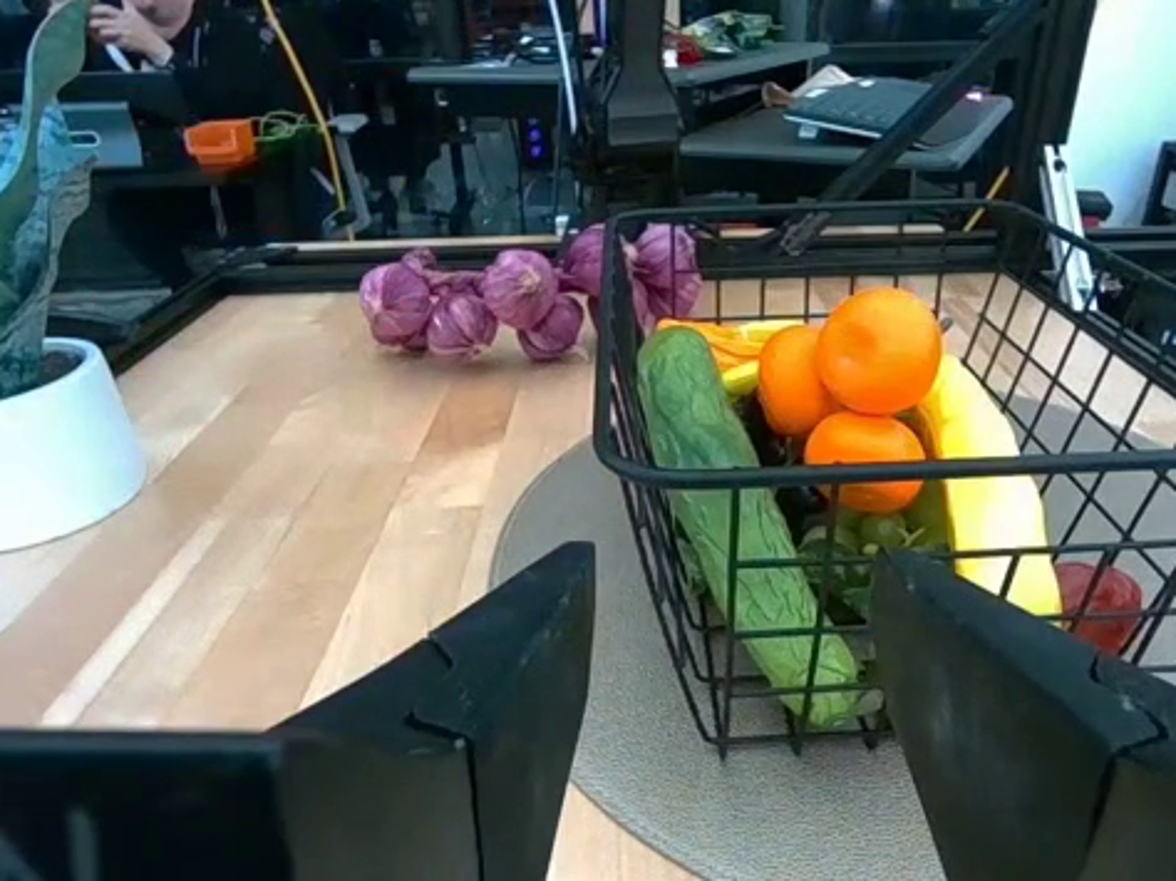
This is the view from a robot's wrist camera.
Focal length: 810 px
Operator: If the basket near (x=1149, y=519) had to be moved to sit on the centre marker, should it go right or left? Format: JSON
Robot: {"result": "left"}
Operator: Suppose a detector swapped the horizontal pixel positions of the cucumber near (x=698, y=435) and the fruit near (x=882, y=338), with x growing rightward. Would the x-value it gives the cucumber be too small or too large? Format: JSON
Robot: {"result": "too large"}
